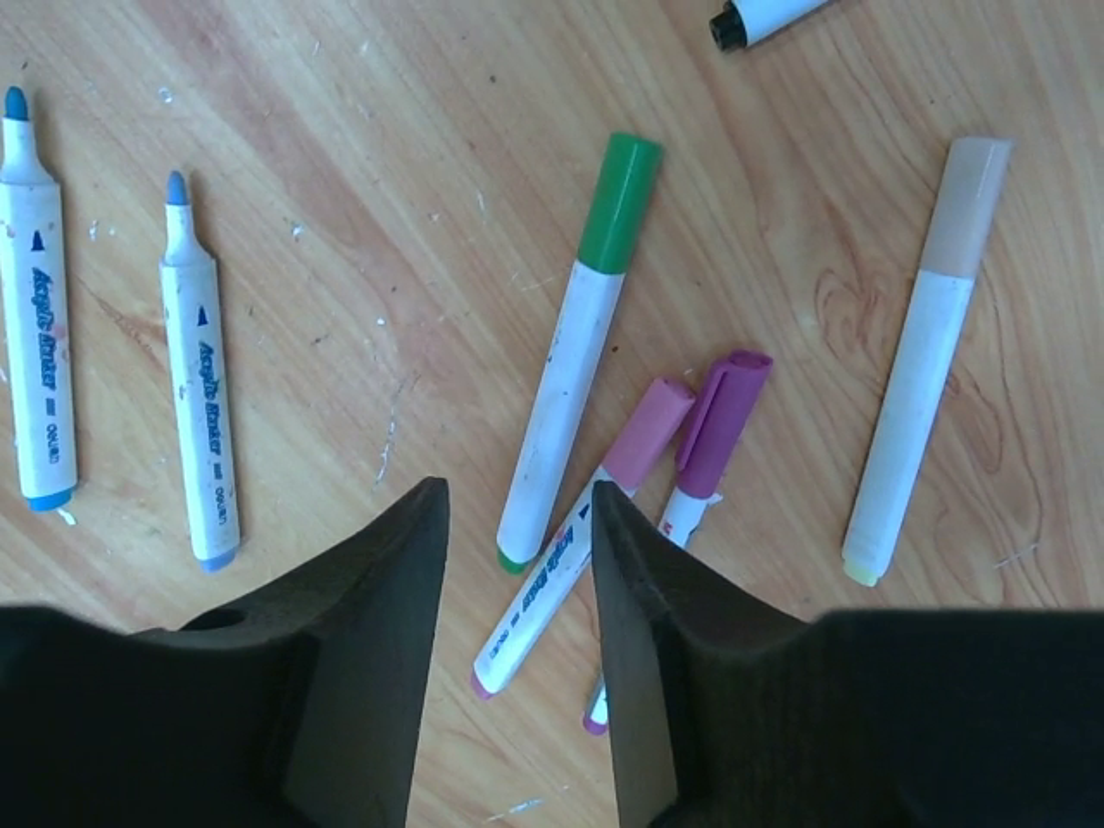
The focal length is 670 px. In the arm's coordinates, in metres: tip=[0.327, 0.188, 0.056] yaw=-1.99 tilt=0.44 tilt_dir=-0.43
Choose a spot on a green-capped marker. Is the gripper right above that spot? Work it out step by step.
Green-capped marker: at (627, 180)
Going straight down, the gripper lands at: (522, 429)
Gap right in the picture ≈ 0.024 m
Gap up in the picture ≈ 0.064 m
Picture right, in the arm's axes = (cos(yaw), sin(yaw)) = (cos(-1.99), sin(-1.99)) = (-0.407, -0.913)
Picture up, in the arm's axes = (-sin(yaw), cos(yaw)) = (0.913, -0.407)
Move = gap right × picture right + gap up × picture up = 0.024 × (-0.407, -0.913) + 0.064 × (0.913, -0.407) = (0.049, -0.048) m
Target = tip + move = (0.327, 0.188) + (0.049, -0.048) = (0.376, 0.140) m
Length of the move = √(0.049² + (-0.048)²) = 0.069 m
Lined up (within 0.02 m)? 0.069 ≥ 0.02, so no
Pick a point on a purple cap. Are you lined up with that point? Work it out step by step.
Purple cap: at (733, 383)
Going straight down, the gripper lands at: (522, 429)
Gap right in the picture ≈ 0.053 m
Gap up in the picture ≈ 0.015 m
Picture right, in the arm's axes = (cos(yaw), sin(yaw)) = (cos(-1.99), sin(-1.99)) = (-0.407, -0.913)
Picture up, in the arm's axes = (-sin(yaw), cos(yaw)) = (0.913, -0.407)
Move = gap right × picture right + gap up × picture up = 0.053 × (-0.407, -0.913) + 0.015 × (0.913, -0.407) = (-0.008, -0.054) m
Target = tip + move = (0.327, 0.188) + (-0.008, -0.054) = (0.319, 0.134) m
Length of the move = √((-0.008)² + (-0.054)²) = 0.055 m
Lined up (within 0.02 m)? 0.055 ≥ 0.02, so no
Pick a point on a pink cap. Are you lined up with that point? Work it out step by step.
Pink cap: at (658, 418)
Going straight down, the gripper lands at: (522, 429)
Gap right in the picture ≈ 0.035 m
Gap up in the picture ≈ 0.005 m
Picture right, in the arm's axes = (cos(yaw), sin(yaw)) = (cos(-1.99), sin(-1.99)) = (-0.407, -0.913)
Picture up, in the arm's axes = (-sin(yaw), cos(yaw)) = (0.913, -0.407)
Move = gap right × picture right + gap up × picture up = 0.035 × (-0.407, -0.913) + 0.005 × (0.913, -0.407) = (-0.010, -0.034) m
Target = tip + move = (0.327, 0.188) + (-0.010, -0.034) = (0.317, 0.154) m
Length of the move = √((-0.010)² + (-0.034)²) = 0.035 m
Lined up (within 0.02 m)? 0.035 ≥ 0.02, so no
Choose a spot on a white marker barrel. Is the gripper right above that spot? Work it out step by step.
White marker barrel: at (31, 242)
Going straight down, the gripper lands at: (522, 429)
Gap right in the picture ≈ -0.115 m
Gap up in the picture ≈ 0.049 m
Picture right, in the arm's axes = (cos(yaw), sin(yaw)) = (cos(-1.99), sin(-1.99)) = (-0.407, -0.913)
Picture up, in the arm's axes = (-sin(yaw), cos(yaw)) = (0.913, -0.407)
Move = gap right × picture right + gap up × picture up = -0.115 × (-0.407, -0.913) + 0.049 × (0.913, -0.407) = (0.092, 0.085) m
Target = tip + move = (0.327, 0.188) + (0.092, 0.085) = (0.419, 0.273) m
Length of the move = √(0.092² + 0.085²) = 0.125 m
Lined up (within 0.02 m)? 0.125 ≥ 0.02, so no
